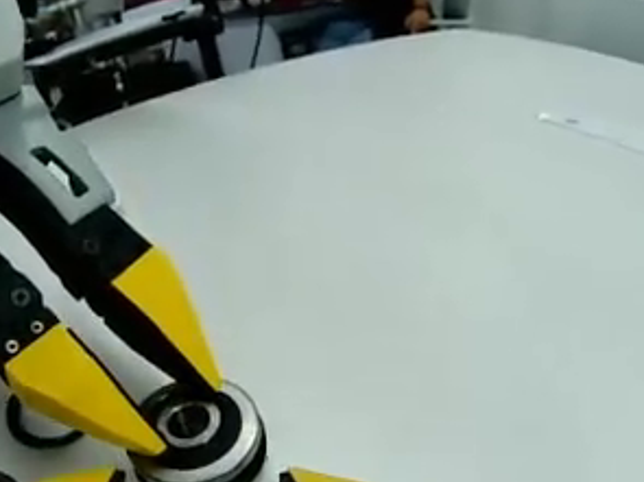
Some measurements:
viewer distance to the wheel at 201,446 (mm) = 122
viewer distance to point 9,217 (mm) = 140
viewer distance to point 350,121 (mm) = 424
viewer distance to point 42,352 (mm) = 103
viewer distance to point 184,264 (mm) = 235
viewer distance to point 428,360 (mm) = 173
